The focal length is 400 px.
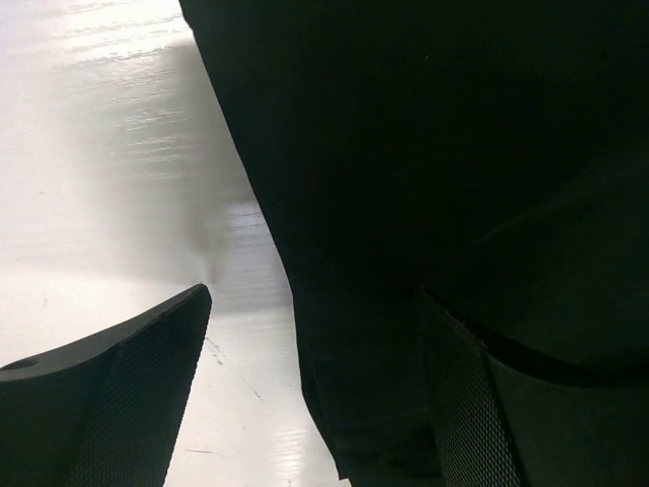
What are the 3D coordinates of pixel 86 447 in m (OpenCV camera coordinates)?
(-0.044, 0.037, 0.073)

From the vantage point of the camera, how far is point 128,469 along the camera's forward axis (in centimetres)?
8.9

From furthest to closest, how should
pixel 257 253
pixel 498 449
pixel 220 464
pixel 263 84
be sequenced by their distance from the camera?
1. pixel 220 464
2. pixel 257 253
3. pixel 263 84
4. pixel 498 449

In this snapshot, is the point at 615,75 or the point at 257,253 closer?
the point at 615,75

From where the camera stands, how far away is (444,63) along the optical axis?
0.357ft

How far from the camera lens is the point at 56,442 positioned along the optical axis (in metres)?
0.065

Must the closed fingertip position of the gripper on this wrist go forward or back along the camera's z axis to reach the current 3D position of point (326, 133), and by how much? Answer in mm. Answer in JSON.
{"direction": "back", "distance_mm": 30}

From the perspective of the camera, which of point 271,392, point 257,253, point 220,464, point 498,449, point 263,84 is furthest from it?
point 220,464

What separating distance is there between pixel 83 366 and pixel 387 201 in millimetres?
96

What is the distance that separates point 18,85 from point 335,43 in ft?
0.294

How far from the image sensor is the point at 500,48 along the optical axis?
0.352 feet

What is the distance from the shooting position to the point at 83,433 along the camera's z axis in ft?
0.236

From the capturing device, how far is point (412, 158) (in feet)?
0.409

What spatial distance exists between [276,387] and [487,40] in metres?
0.170

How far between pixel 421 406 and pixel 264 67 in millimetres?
171

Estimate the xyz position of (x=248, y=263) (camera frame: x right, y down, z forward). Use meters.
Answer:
(-0.029, 0.006, 0.152)

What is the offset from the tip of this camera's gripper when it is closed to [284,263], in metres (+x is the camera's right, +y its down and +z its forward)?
(-0.009, -0.011, 0.001)

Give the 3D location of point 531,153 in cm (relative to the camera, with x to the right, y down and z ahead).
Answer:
(6.5, -2.9, 12.4)

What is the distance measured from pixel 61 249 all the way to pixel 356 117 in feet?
0.380

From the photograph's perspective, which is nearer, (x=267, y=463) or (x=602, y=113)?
(x=602, y=113)

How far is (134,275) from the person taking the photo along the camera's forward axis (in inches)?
6.03

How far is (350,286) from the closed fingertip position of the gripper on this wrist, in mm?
16

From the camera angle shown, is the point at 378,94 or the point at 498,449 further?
the point at 378,94

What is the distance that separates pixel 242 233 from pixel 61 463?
0.288ft

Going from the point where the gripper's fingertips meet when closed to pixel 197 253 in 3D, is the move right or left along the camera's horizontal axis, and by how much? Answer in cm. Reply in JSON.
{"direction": "left", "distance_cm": 4.1}

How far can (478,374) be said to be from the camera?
83 mm

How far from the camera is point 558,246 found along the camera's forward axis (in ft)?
0.474
